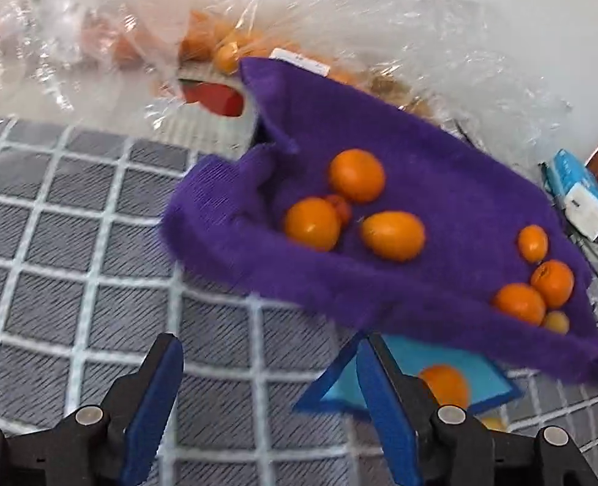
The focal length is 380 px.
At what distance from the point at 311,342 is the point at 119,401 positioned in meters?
0.123

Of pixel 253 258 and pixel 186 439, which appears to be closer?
pixel 186 439

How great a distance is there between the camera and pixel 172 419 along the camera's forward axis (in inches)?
5.38

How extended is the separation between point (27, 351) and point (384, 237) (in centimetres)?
20.0

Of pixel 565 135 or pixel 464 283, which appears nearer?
pixel 464 283

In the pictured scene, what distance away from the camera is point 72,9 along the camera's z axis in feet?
0.674

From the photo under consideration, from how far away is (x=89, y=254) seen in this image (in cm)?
16.7

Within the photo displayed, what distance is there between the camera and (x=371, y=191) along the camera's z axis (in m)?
0.251

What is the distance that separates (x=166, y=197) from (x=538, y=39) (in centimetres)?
53.1

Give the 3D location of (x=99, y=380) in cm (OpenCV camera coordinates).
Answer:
(-8.2, 5.8, 13.4)

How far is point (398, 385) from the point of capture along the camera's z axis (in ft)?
0.279

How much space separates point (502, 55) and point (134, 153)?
1.374ft

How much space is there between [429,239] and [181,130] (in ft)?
0.658

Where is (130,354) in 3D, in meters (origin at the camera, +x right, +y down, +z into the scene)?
(-0.072, 0.048, 0.146)

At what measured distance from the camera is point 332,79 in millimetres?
312

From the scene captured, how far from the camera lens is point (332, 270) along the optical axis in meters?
0.180

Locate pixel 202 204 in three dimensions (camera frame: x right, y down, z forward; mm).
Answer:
(-44, -18, 169)

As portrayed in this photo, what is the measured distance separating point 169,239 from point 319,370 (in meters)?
0.098

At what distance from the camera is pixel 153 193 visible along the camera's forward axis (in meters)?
0.204

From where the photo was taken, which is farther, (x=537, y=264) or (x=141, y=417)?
(x=537, y=264)

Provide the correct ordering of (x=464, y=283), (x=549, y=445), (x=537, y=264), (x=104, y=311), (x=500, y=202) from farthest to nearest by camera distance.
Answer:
(x=500, y=202) > (x=537, y=264) > (x=464, y=283) > (x=104, y=311) > (x=549, y=445)

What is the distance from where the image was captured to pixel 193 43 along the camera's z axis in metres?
0.315

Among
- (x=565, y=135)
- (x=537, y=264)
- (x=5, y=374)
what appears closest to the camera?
(x=5, y=374)
